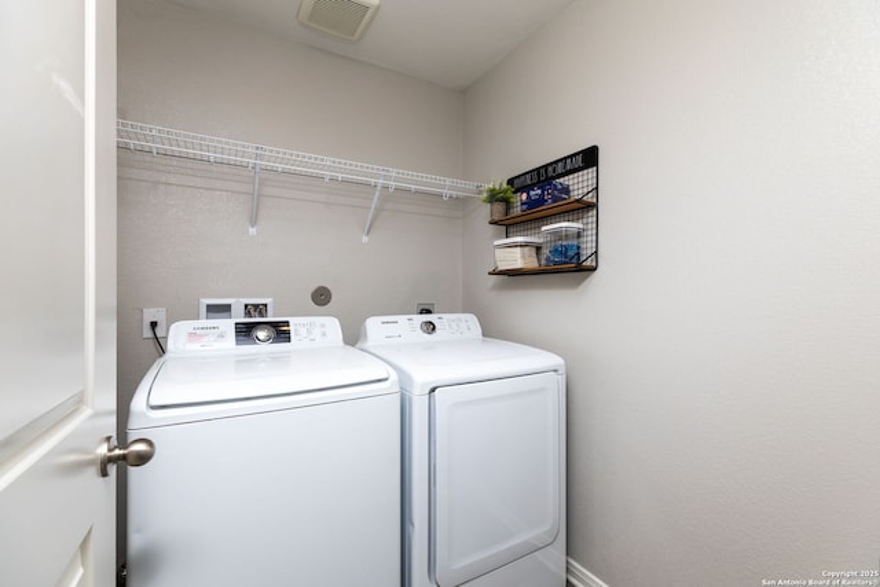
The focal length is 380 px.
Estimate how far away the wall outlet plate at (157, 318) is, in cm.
163.4
